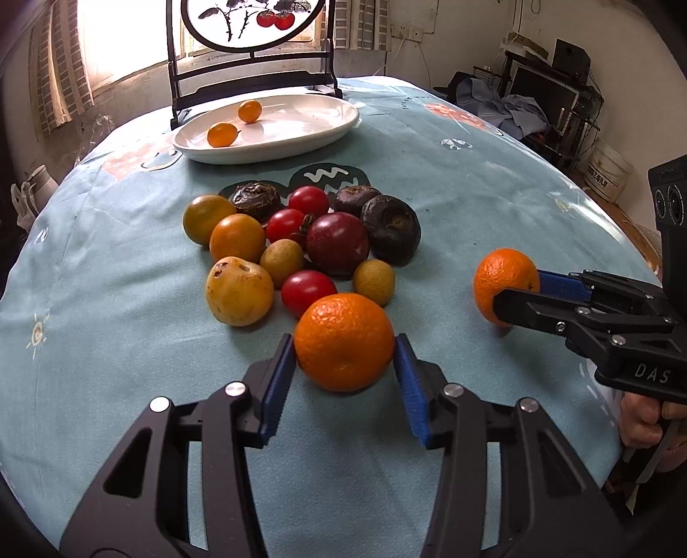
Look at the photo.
- Which one is more in the foreground, pixel (514, 317) or pixel (372, 280)?
- pixel (514, 317)
- Depth reading at pixel (472, 121)?
- 41.9 cm
- Which one is more distant from the lens: pixel (563, 224) or pixel (454, 415)?
- pixel (563, 224)
